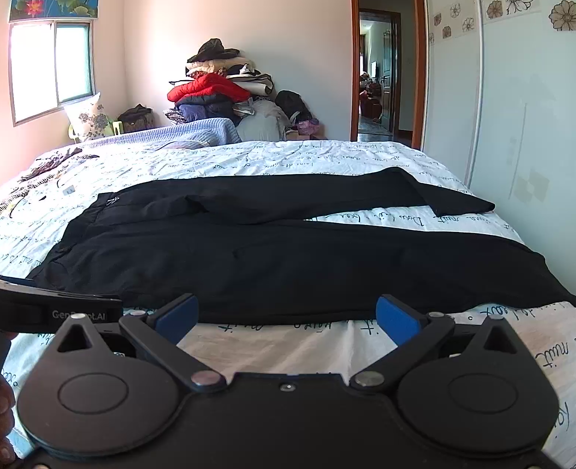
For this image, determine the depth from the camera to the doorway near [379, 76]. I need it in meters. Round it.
3.82m
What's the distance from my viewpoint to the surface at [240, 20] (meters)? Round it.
2.15m
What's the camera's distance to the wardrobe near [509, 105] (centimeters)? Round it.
55cm
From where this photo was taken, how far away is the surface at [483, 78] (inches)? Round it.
26in
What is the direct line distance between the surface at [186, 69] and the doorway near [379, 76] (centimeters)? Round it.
311cm
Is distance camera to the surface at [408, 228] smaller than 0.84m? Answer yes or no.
yes
